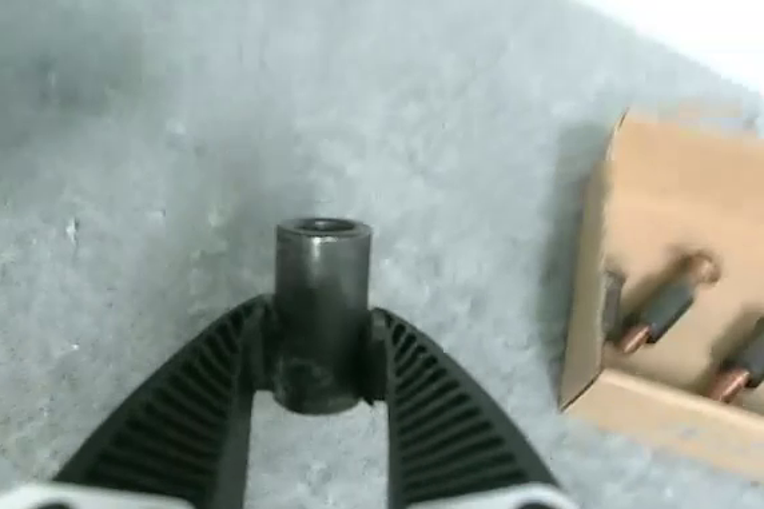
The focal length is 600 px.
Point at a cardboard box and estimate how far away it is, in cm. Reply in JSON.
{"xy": [676, 190], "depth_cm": 34.4}
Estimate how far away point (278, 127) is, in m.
0.364
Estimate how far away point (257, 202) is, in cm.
33.3
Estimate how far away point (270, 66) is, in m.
0.393
